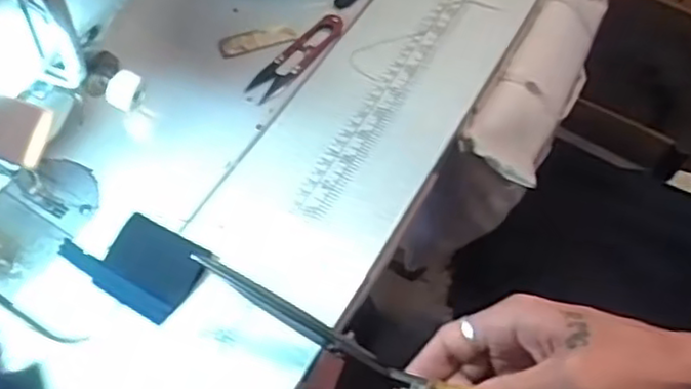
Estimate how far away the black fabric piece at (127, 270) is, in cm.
44.5
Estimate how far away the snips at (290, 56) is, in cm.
55.4
